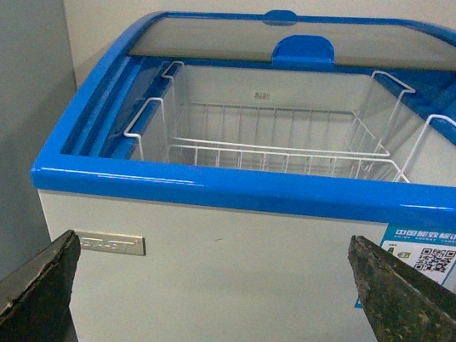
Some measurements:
Question: Relative to the gripper, how far over to the left or right is the fridge near (252, 263)? Round it.
Answer: 0.05 m right

Question: need the TCP aimed at the fridge near (252, 263), camera frame up or down?
Answer: Down

Question: Going 0.3 m along the direction the fingers point: short of the fridge near (252, 263) still?
Answer: No

